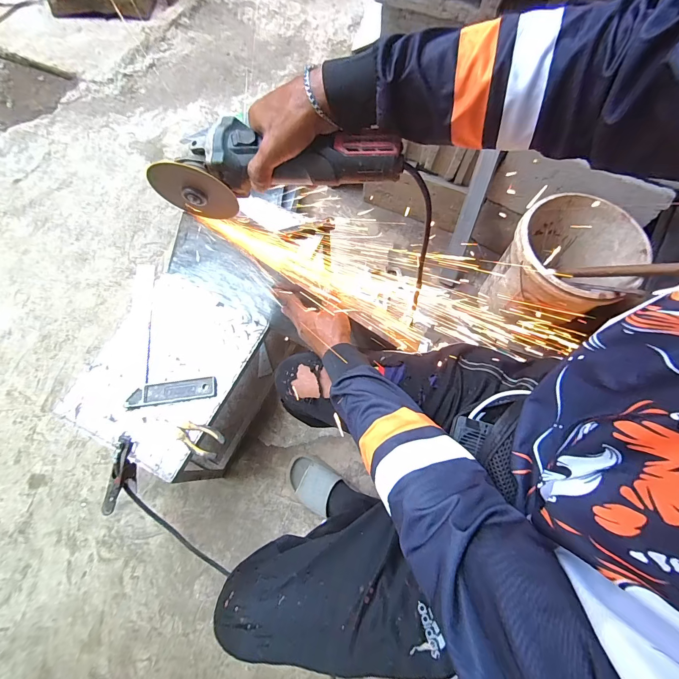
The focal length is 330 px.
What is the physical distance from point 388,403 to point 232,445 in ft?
2.249

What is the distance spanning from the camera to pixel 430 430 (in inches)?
13.67

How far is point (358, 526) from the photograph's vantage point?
466 mm

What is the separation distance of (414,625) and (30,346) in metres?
1.289

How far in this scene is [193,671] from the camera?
2.462 feet

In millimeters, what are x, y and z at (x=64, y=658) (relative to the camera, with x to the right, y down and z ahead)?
(-635, 736, 761)

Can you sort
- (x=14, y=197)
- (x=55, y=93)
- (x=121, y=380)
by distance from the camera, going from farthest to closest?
1. (x=55, y=93)
2. (x=14, y=197)
3. (x=121, y=380)

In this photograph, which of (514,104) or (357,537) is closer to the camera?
(514,104)

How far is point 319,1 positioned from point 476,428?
2.283 meters

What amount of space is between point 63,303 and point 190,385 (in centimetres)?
75.6

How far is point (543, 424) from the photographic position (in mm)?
298

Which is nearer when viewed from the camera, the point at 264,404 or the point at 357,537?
the point at 357,537

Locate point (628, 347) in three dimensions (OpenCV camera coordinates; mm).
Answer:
(203, 6, 231)

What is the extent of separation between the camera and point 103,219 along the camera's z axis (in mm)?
1219

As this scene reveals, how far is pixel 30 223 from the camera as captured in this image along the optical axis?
1.195 metres

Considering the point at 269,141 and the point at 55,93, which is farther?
the point at 55,93

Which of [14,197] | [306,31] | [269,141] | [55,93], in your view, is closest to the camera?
[269,141]

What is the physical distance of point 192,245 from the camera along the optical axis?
510mm

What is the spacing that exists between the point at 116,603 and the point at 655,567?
108.0 centimetres

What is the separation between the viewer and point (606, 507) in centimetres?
20.4

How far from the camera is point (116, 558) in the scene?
0.843 metres

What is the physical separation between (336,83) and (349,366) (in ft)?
0.958

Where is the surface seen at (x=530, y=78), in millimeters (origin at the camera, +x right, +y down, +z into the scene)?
(147, -201, 254)
